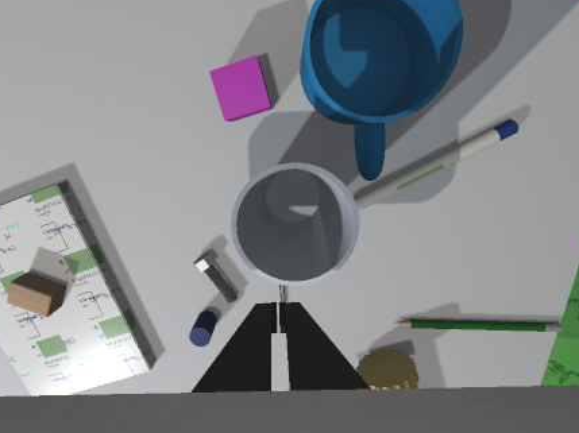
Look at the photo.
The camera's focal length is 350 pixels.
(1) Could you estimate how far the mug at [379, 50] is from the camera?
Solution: 0.258 metres
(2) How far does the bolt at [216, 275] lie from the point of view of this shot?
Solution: 0.292 metres
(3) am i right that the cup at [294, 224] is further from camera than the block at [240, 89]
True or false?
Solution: True
